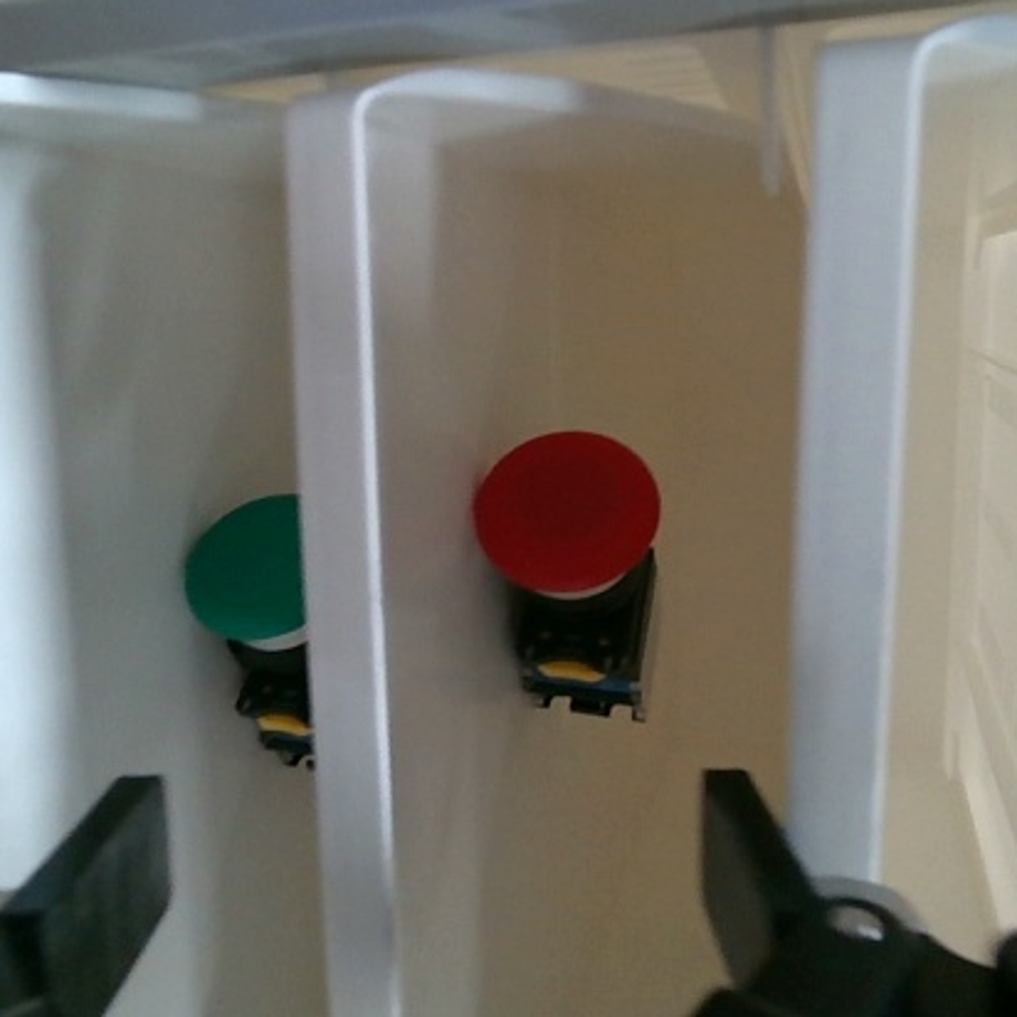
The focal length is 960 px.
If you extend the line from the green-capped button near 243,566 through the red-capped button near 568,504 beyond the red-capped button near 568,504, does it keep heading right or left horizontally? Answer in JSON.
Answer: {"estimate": "right"}
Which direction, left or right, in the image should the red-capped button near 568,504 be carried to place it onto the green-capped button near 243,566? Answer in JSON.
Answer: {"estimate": "left"}
